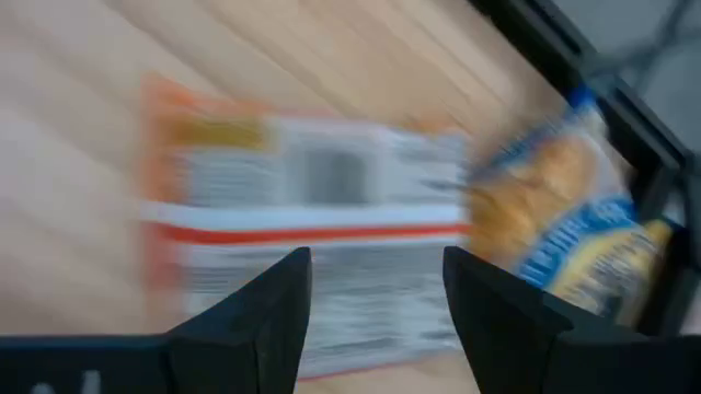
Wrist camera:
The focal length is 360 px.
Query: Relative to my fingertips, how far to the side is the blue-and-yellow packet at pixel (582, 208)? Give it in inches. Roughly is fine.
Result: Right: 4 in.
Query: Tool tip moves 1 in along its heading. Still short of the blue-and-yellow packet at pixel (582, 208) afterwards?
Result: Yes.
